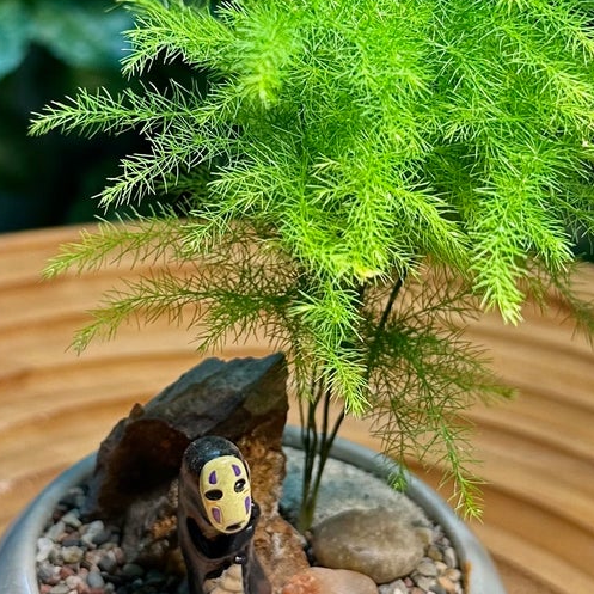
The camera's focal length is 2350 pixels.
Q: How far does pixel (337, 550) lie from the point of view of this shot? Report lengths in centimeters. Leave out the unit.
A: 49.8
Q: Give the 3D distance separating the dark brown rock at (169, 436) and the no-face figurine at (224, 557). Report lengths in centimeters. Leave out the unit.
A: 4.2
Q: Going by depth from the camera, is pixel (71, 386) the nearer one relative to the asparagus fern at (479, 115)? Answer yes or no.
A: No.
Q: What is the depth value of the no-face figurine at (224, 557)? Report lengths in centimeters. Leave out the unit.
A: 46.6
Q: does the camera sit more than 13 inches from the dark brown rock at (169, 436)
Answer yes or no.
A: Yes.
